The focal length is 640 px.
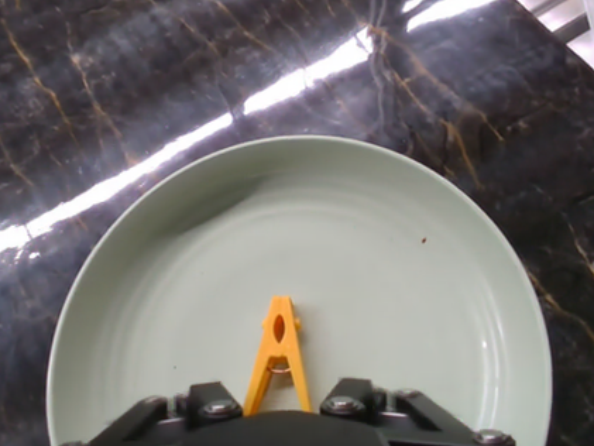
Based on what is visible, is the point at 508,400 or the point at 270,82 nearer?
the point at 508,400

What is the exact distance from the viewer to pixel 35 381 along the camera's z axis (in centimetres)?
29.2

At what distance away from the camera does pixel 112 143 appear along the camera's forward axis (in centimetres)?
34.0

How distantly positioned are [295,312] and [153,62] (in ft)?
0.558

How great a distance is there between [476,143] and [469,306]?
0.086 metres

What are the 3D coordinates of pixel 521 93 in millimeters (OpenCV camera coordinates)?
(112, -65, 321)

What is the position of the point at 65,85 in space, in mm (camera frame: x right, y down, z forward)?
(-131, -78, 360)

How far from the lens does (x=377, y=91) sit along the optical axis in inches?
13.08

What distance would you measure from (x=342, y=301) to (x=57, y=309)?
13.6 cm

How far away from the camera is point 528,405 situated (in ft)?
0.785

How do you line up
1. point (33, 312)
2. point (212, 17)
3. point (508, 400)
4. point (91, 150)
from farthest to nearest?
point (212, 17)
point (91, 150)
point (33, 312)
point (508, 400)

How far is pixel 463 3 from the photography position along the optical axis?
34.8 cm

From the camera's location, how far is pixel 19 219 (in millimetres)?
328

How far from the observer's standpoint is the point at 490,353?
0.262 m

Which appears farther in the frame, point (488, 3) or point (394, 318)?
point (488, 3)

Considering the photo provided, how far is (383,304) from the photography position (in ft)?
0.923

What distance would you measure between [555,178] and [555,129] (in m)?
0.027
